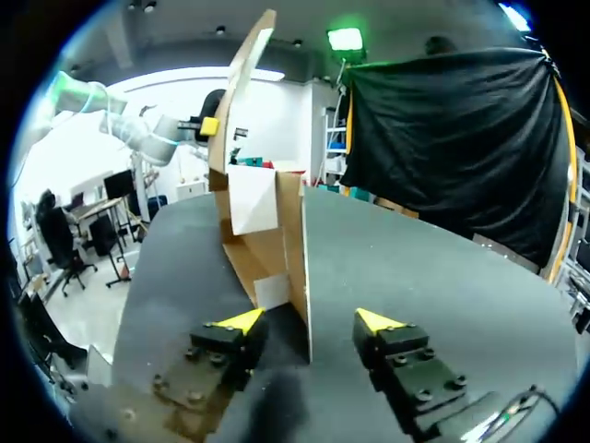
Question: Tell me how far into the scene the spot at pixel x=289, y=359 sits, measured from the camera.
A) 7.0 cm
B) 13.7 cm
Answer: B) 13.7 cm

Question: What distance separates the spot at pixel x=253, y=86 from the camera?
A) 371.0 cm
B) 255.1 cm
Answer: B) 255.1 cm

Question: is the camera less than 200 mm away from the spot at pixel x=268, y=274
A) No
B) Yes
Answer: A) No

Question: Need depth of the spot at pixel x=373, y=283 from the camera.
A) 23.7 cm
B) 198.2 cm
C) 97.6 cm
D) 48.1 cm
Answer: A) 23.7 cm

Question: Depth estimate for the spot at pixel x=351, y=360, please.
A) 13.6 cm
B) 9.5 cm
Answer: A) 13.6 cm

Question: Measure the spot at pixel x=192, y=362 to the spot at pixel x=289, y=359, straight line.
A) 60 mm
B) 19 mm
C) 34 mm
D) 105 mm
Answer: D) 105 mm

